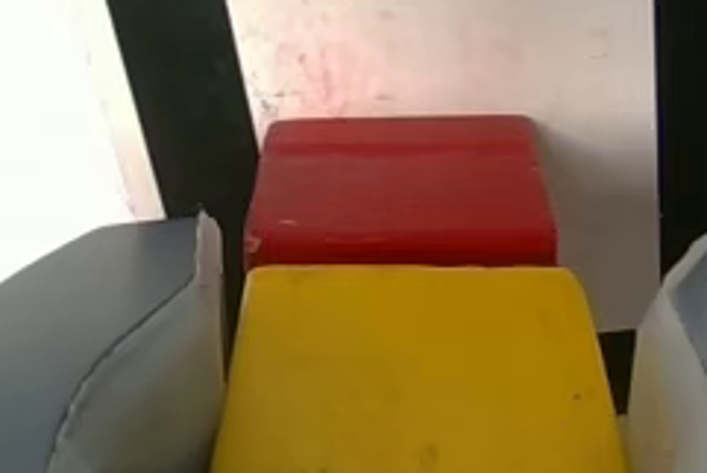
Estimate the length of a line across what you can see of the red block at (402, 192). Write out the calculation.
True size ≈ 4.0 cm
Opposite edges: (252, 194), (546, 191)
Size in pixels = √((546 − 252)² + (194 − 191)²) = 294 px
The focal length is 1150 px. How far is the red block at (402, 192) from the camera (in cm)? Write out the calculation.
Depth = focal length × true size / size in pixels = 1150 × 4.0 / 294 = 15.6 cm
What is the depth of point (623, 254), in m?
0.19
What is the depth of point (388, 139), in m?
0.17
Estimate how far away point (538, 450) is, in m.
0.11
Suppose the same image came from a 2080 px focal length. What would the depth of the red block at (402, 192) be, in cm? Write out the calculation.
Depth = focal length × true size / size in pixels = 2080 × 4.0 / 294 = 28.3 cm
